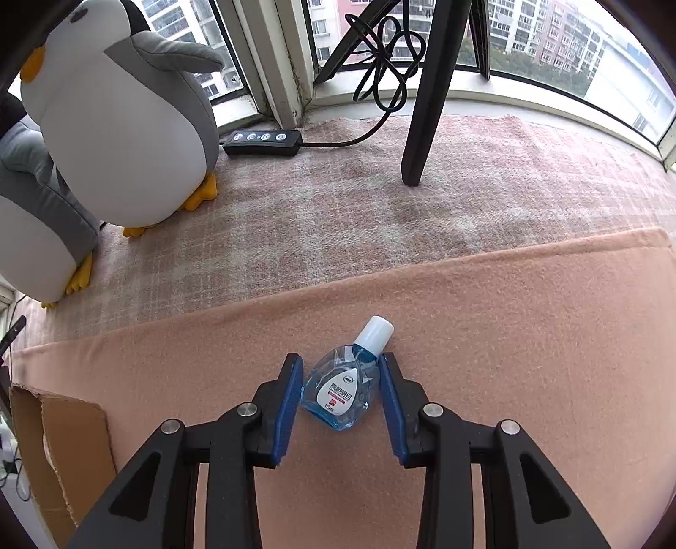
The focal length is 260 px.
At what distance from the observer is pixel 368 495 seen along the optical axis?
4.08 inches

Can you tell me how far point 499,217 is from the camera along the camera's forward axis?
0.14m

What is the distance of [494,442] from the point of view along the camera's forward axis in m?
0.06

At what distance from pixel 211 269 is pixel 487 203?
18.8 cm

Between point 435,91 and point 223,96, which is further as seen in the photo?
point 223,96

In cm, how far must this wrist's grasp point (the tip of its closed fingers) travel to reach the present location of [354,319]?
2.5

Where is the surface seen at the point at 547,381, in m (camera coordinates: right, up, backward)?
(0.121, -0.051, -0.109)

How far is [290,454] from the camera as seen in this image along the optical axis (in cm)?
11.4

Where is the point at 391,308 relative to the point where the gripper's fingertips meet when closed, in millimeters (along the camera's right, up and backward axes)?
(26, 28, -4)

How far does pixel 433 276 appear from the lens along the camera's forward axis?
0.446ft

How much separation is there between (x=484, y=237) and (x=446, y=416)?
0.380 ft

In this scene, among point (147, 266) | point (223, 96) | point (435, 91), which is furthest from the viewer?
point (223, 96)

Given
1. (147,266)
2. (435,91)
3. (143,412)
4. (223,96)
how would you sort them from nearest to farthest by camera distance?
(435,91), (143,412), (147,266), (223,96)

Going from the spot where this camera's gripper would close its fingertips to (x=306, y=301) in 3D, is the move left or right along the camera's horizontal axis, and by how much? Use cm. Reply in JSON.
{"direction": "left", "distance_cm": 1.8}

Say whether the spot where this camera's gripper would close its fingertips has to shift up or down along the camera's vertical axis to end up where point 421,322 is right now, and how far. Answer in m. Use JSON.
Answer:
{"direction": "up", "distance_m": 0.022}

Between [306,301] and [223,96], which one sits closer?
[306,301]

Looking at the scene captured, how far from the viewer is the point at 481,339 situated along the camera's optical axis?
122 millimetres

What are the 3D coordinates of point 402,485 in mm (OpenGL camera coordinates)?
(32, -98, -104)

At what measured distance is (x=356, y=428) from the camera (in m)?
0.12

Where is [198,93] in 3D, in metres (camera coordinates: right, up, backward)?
(-0.094, 0.133, -0.116)

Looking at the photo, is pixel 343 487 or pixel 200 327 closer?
pixel 343 487

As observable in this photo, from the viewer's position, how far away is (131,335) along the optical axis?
0.14 metres

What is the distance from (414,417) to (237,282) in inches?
4.82

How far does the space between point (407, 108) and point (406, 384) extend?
8.94 inches

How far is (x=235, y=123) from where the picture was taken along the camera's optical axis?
188 millimetres

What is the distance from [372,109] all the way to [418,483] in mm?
274

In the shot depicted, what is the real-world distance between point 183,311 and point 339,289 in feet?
0.33
